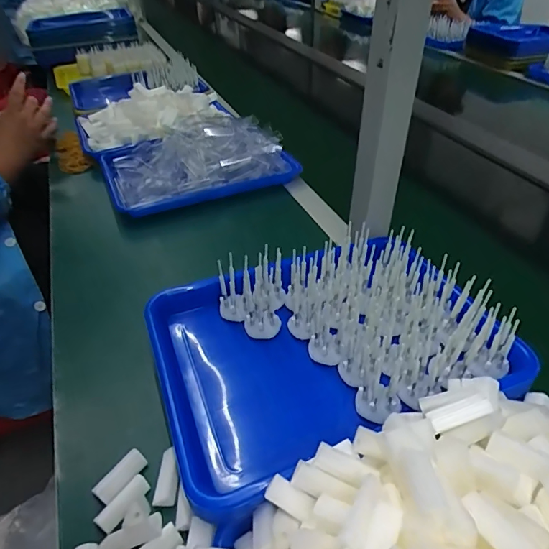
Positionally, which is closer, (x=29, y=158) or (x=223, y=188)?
(x=223, y=188)

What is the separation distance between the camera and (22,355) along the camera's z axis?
0.88 m

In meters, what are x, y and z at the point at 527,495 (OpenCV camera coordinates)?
(0.167, 0.146, 0.284)

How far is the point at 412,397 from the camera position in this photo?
38.3 centimetres

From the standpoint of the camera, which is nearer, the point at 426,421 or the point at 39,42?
the point at 426,421

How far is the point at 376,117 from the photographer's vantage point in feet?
1.60

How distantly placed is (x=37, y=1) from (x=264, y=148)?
1.79 meters

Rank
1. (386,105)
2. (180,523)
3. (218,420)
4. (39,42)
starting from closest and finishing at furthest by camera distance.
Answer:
(180,523) → (218,420) → (386,105) → (39,42)

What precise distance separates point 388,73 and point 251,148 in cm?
38.2

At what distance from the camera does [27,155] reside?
0.86m

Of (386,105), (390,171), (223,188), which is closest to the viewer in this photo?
(386,105)

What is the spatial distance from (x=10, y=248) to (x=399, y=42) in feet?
2.60

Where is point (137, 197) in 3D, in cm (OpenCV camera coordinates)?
(-22.8, -12.8, 71.6)

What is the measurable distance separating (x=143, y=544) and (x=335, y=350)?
22.9 cm

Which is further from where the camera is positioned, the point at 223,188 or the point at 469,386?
the point at 223,188

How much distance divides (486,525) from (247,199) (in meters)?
0.60

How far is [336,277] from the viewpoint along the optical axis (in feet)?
1.61

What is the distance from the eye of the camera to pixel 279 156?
0.80 metres

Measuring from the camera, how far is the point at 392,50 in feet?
1.41

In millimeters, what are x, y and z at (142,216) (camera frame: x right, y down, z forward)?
(-223, -98, 728)

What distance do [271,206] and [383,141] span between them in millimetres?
282

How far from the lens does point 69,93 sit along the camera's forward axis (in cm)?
124.8

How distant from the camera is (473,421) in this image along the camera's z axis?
0.32 meters
